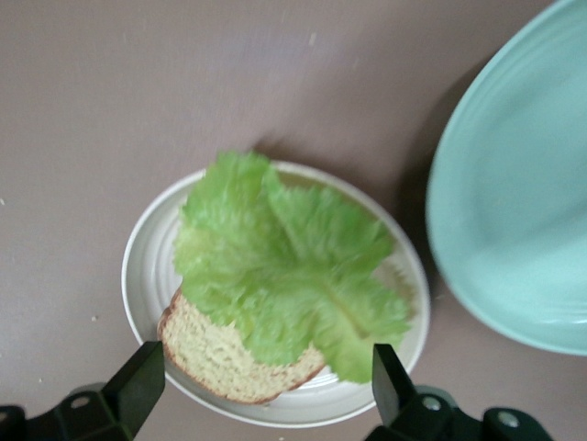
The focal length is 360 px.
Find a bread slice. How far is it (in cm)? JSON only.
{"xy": [220, 355], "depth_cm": 24.0}
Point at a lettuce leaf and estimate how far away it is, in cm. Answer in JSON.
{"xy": [285, 266], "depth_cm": 19.7}
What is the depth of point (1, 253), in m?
0.273
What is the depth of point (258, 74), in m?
0.200
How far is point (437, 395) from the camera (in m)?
0.107
